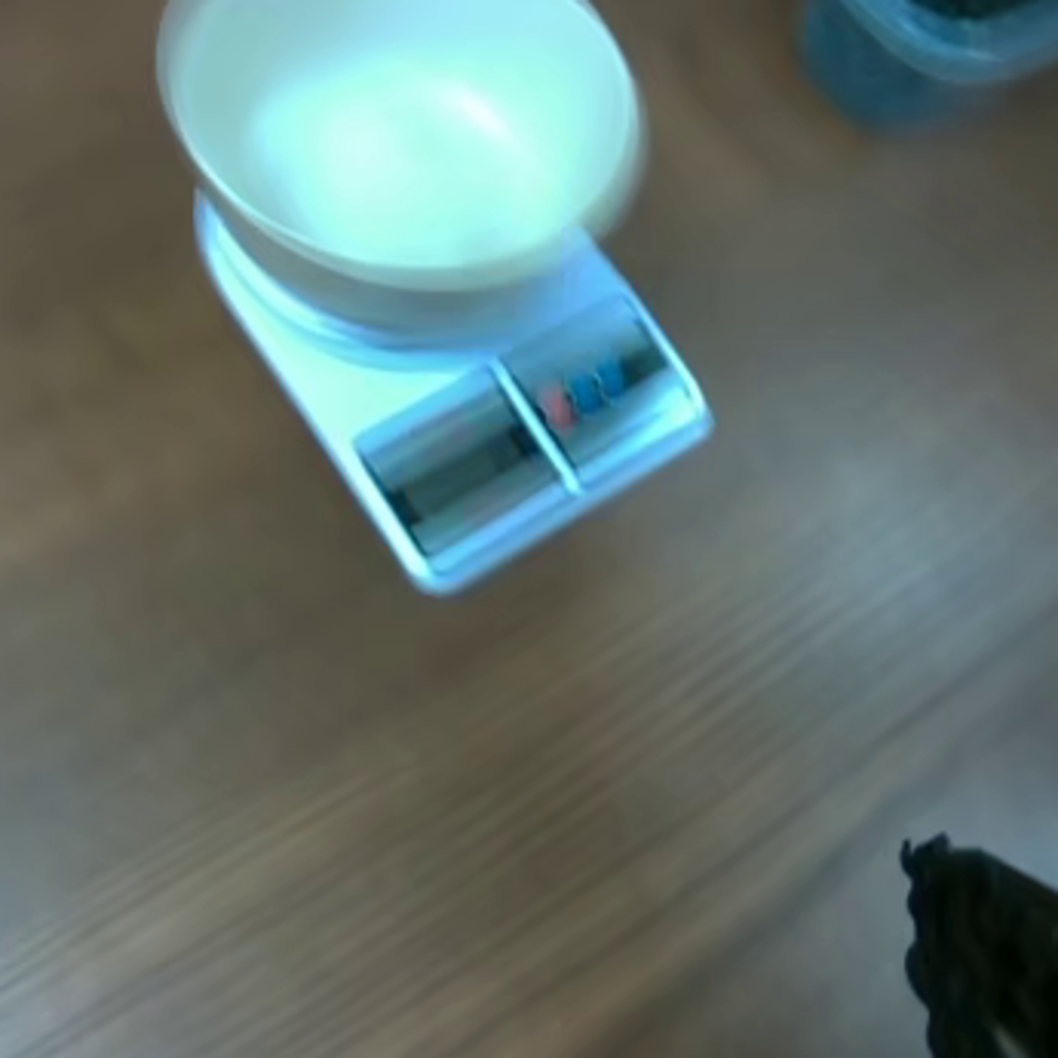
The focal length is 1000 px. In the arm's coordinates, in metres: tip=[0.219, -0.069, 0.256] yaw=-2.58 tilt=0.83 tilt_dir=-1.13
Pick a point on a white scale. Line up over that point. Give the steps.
White scale: pixel (486, 437)
Going straight down, the gripper lands at: (359, 905)
Offset right in the image ≈ 0.042 m
Offset up in the image ≈ 0.176 m
Image right, in the arm's axes = (cos(yaw), sin(yaw)) = (cos(-2.58), sin(-2.58)) = (-0.846, -0.533)
Image up, in the arm's axes = (-sin(yaw), cos(yaw)) = (0.533, -0.846)
Move = offset right × image right + offset up × image up = 0.042 × (-0.846, -0.533) + 0.176 × (0.533, -0.846) = (0.058, -0.171) m
New position = tip + move = (0.219, -0.069) + (0.058, -0.171) = (0.277, -0.240) m
Length of the move = √(0.058² + (-0.171)²) = 0.181 m
Lined up before the move (within 0.02 m)? 0.181 ≥ 0.02, so no
